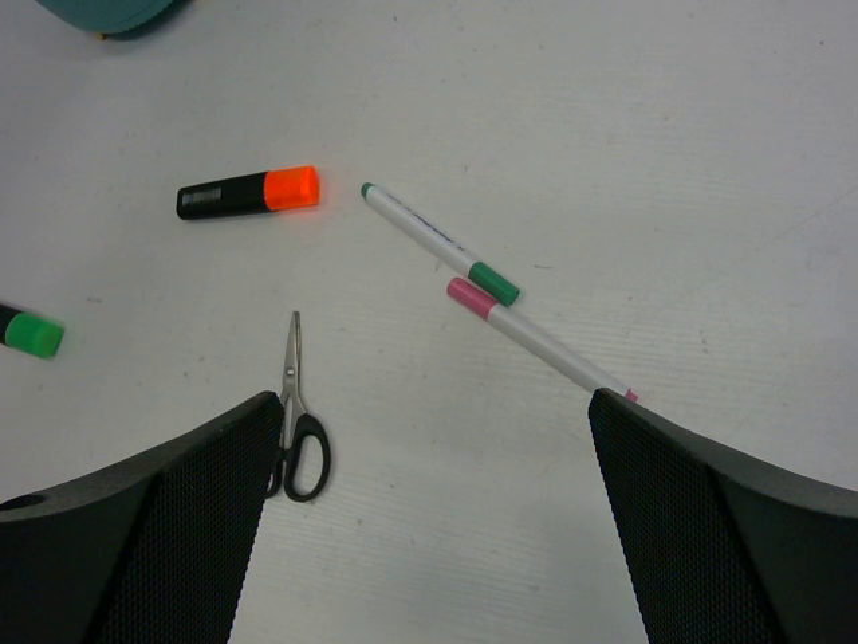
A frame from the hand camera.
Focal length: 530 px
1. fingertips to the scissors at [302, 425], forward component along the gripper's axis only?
3.1 in from the fingertips.
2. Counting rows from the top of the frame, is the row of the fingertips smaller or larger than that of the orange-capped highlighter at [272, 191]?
The row number is larger for the fingertips.
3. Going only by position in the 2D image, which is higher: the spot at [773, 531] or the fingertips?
In the 2D image, the fingertips appear higher than the spot at [773, 531].
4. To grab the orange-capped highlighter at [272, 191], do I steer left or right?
It's left for the orange-capped highlighter at [272, 191].
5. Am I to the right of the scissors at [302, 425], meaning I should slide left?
Yes.
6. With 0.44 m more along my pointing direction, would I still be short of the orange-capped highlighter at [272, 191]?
No.
